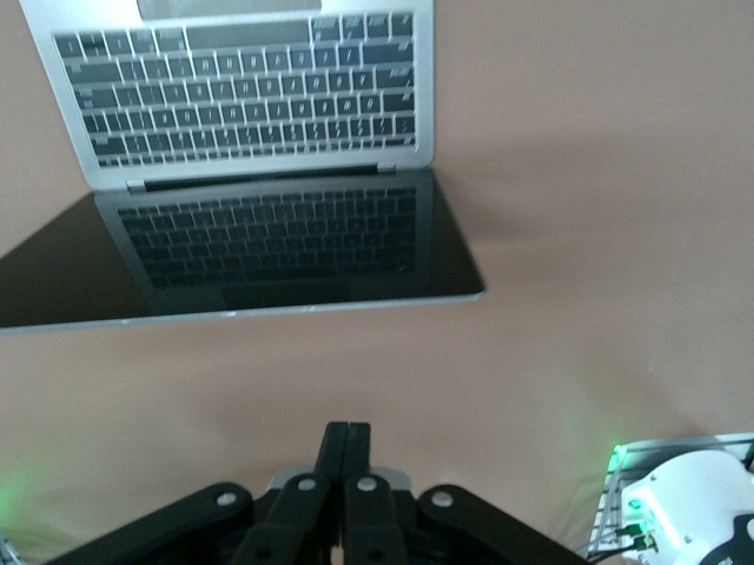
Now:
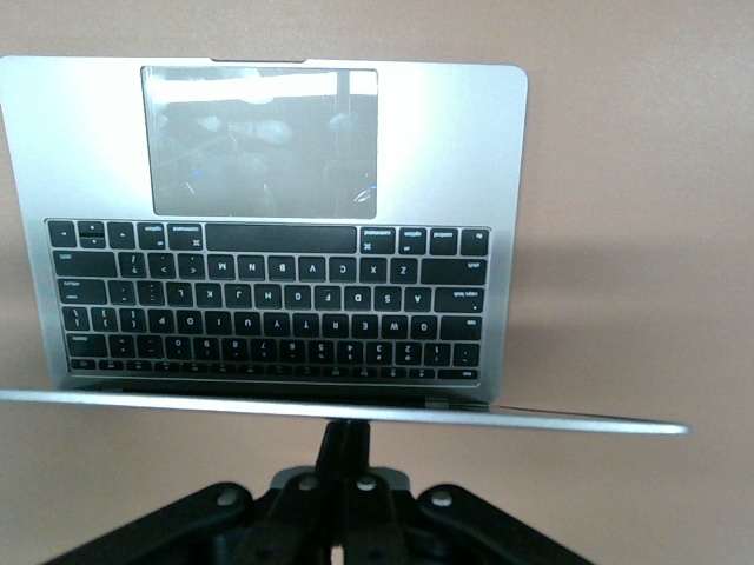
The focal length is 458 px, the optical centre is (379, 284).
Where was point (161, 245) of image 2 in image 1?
[153, 49]
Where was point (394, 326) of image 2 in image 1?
[346, 106]
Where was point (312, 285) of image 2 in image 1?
[279, 75]
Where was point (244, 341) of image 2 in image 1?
[232, 130]
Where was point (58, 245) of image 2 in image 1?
[67, 57]
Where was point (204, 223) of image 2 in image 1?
[184, 25]
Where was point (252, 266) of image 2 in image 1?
[229, 63]
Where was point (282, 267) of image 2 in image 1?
[253, 61]
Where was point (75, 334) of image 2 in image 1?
[98, 139]
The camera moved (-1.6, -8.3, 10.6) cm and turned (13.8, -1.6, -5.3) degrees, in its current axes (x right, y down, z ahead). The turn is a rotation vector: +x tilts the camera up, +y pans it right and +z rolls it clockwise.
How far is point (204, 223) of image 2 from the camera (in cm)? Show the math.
Match in image 1: (184, 25)
Lens distortion: small
Without the rotation = (184, 25) rotated by (-13.8, 1.6, 5.3) degrees = (235, 143)
Parallax in y = 143 - 223 = -80 px
Pixels from centre = 143 - 284 = -141 px
Depth = (focal length * move down - pixels from centre * move ahead) / parallax = (458 * (-8.3) - (-141) * 10.6) / (-80) = (-3801.4 - (-1494.6)) / (-80) = -2306.8 / (-80) = 28.8 cm
